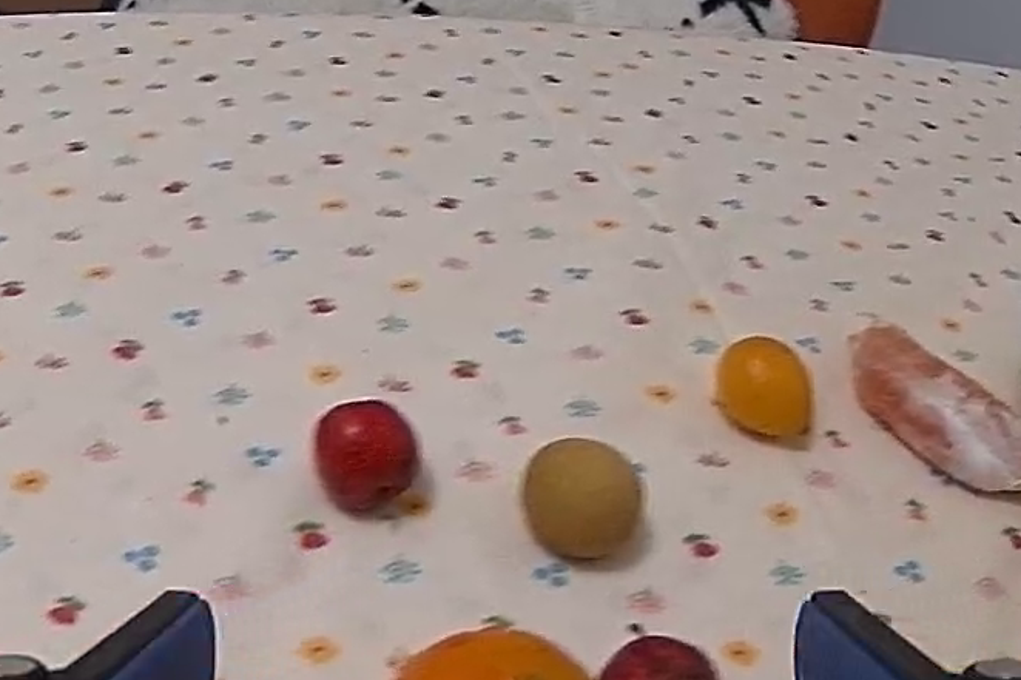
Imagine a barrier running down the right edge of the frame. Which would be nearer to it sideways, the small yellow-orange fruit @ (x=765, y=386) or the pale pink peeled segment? The pale pink peeled segment.
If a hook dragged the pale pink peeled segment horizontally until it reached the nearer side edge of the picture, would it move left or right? Right.
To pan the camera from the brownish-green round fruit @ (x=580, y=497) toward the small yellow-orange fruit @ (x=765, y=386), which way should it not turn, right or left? Left.
